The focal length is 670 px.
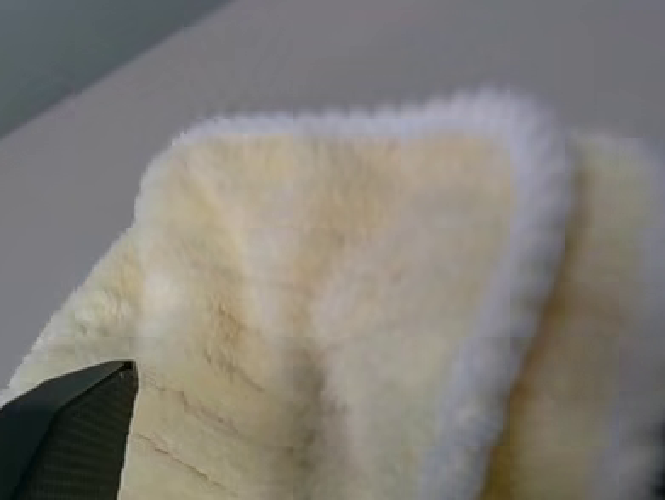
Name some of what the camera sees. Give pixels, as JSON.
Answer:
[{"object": "towel", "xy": [327, 329]}]

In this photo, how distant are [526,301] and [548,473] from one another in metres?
0.021

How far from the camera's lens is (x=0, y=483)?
0.063m

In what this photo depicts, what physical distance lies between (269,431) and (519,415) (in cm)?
5.7

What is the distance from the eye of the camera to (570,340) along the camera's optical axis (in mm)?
84

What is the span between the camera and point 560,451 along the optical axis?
0.079m

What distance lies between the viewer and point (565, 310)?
8.7cm

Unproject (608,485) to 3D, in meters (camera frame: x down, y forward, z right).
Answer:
(0.027, 0.077, 0.031)

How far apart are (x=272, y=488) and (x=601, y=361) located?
0.062 meters

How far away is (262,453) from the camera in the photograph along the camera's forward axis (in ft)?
0.398

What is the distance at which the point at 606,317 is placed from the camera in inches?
3.37

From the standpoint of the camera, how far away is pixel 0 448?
0.068 m

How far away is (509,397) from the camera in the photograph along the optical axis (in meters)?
0.082

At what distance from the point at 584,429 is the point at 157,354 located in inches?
3.42

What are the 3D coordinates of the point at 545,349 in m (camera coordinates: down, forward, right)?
(0.012, 0.084, 0.026)
